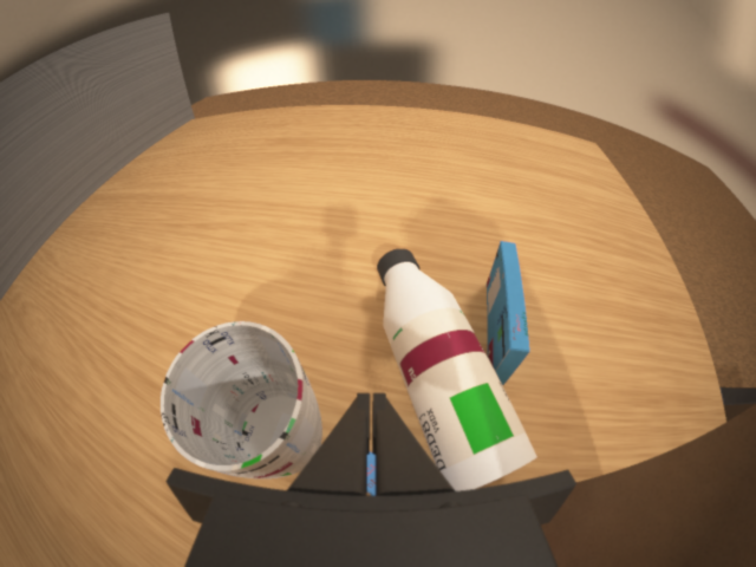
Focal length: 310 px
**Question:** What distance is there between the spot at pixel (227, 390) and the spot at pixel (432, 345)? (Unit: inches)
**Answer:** 4.8 inches

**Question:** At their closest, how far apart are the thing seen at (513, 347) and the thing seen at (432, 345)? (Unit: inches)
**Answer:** 0.2 inches

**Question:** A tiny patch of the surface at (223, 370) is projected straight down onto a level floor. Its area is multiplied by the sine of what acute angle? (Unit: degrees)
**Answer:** 4°

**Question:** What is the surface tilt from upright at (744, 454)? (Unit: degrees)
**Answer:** 0°

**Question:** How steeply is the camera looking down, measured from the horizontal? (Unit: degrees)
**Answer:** 49°

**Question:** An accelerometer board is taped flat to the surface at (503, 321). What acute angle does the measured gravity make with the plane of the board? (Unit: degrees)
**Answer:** 2°

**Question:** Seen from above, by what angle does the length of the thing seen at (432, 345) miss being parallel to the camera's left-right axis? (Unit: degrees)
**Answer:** 73°

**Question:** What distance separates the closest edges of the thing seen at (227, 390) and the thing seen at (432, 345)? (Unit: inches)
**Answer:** 2.0 inches

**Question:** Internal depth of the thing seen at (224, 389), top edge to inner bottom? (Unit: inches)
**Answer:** 3.0 inches

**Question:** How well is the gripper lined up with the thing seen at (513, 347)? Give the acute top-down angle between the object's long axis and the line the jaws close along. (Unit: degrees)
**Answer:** 78°

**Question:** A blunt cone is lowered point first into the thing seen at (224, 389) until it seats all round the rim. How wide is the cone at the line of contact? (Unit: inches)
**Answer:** 2.6 inches

